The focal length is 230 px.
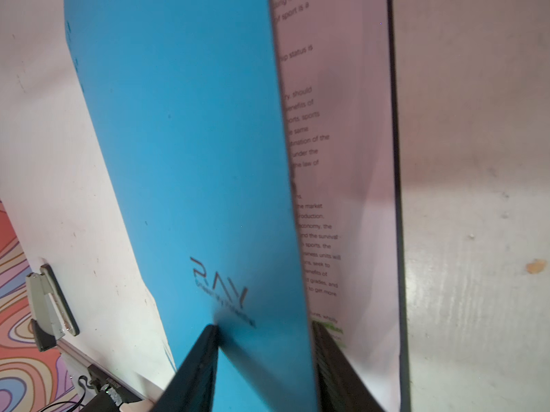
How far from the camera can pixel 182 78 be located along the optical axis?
0.237 ft

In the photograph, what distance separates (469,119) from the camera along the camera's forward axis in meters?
0.109

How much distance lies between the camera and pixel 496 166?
0.110 m

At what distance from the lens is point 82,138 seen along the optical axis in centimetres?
25.0

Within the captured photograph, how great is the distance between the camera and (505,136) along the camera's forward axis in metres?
0.106

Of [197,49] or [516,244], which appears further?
[516,244]

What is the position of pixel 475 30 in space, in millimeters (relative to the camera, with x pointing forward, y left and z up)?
(100, -82, 68)

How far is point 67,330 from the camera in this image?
47.6 centimetres

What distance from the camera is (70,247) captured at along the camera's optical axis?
35.7 centimetres

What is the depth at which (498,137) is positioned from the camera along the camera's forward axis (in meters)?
0.107

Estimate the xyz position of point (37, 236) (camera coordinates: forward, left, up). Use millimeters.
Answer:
(421, 461, -55)

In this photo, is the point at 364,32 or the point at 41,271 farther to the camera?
the point at 41,271

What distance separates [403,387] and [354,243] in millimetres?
103

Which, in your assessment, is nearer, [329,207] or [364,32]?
[364,32]

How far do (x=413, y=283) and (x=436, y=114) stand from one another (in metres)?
0.088

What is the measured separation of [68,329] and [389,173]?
2.173 feet

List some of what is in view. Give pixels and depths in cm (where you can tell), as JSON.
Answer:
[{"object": "cover", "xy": [194, 160]}, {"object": "files", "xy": [347, 179], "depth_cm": 13.9}]

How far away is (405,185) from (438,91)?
4.3 centimetres
